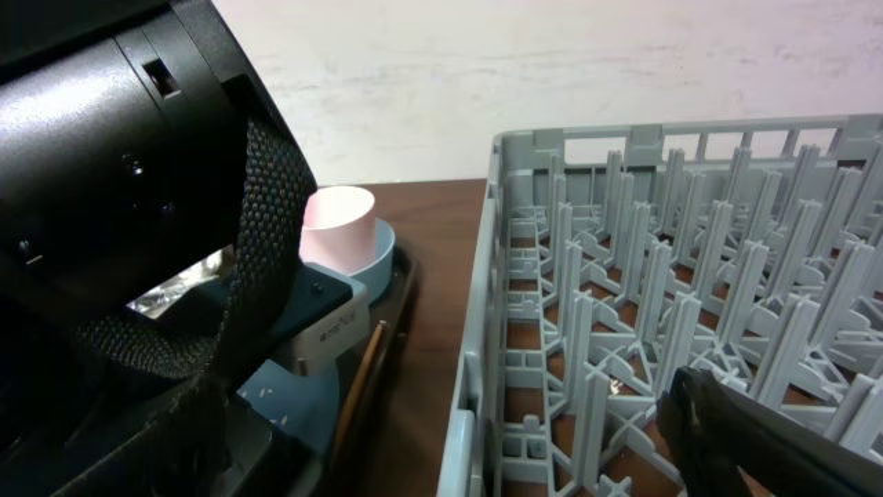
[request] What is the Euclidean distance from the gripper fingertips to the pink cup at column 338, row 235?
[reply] 265mm
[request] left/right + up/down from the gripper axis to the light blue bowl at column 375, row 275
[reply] left by 53mm; down by 106mm
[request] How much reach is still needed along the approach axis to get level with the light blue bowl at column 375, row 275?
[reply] 258mm
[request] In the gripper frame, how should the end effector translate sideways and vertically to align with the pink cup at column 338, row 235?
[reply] left by 78mm; down by 64mm
